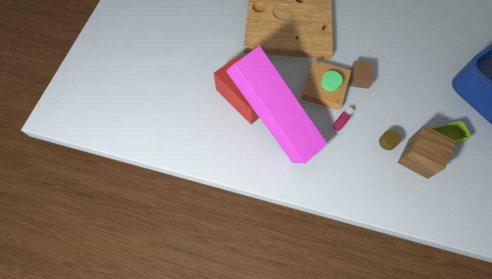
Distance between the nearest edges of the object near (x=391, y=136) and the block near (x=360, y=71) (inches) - 3.8 inches
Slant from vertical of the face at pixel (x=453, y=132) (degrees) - 90 deg
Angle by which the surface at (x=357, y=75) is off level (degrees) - 0 deg
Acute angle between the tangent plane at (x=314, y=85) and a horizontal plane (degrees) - 0 deg
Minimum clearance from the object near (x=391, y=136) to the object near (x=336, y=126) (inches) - 2.4 inches
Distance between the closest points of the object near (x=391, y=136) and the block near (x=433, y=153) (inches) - 0.6 inches
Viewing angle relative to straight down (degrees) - 24 deg
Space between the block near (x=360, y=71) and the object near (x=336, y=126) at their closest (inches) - 2.0 inches
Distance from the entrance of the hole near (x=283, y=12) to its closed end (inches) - 0.2 inches
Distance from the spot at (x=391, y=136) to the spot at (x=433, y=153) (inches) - 2.7 inches
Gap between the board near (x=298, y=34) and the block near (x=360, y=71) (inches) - 1.7 inches
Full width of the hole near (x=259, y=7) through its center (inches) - 1.1 inches
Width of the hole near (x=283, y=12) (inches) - 1.7 inches
